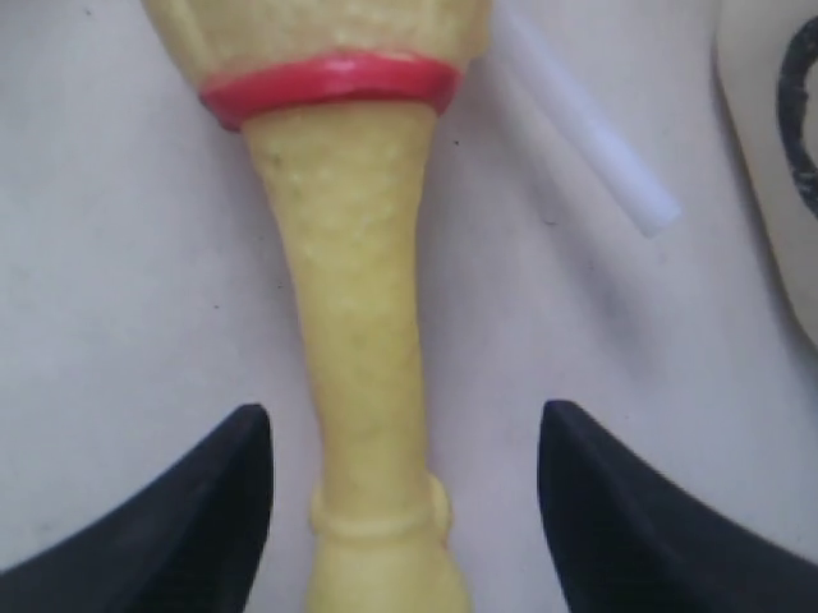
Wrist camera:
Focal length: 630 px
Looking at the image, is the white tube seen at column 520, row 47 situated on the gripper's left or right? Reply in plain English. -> Should be right.
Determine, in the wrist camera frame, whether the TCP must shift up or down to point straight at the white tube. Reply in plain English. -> That's a move up.
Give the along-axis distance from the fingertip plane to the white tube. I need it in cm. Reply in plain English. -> Roughly 10.3 cm.
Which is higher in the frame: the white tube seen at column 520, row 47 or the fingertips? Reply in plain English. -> In the frame, the white tube seen at column 520, row 47 appears higher than the fingertips.
